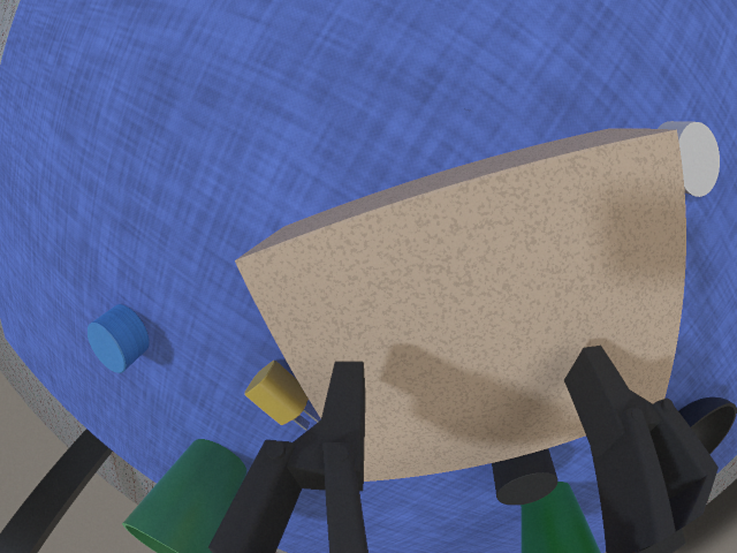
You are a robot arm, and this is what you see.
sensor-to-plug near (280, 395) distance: 16.7 cm
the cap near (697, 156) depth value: 8.8 cm
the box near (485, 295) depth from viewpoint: 9.9 cm
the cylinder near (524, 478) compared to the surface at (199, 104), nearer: the surface at (199, 104)
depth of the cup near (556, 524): 16.5 cm
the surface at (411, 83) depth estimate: 12.0 cm
